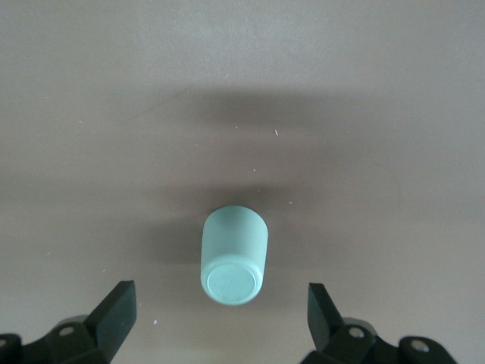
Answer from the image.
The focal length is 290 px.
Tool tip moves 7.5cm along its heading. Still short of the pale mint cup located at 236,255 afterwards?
Yes.
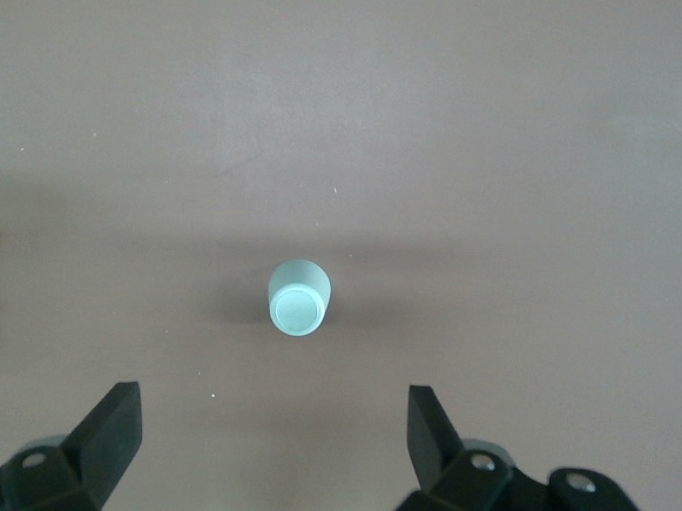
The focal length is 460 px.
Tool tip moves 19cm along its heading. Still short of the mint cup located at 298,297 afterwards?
Yes.
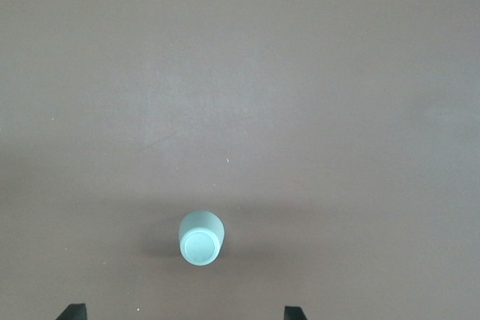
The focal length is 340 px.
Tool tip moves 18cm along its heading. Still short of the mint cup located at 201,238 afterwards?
Yes.
